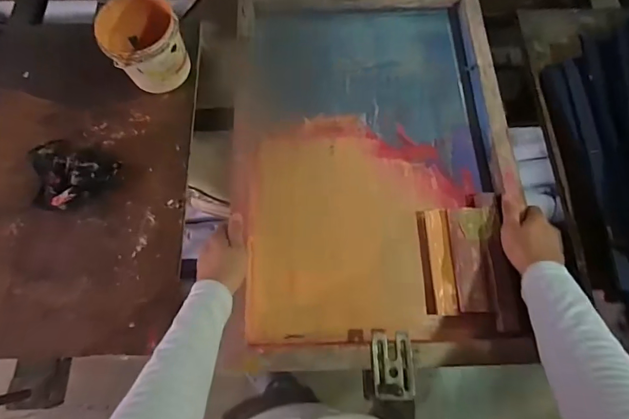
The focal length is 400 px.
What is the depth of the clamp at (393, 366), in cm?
52.0
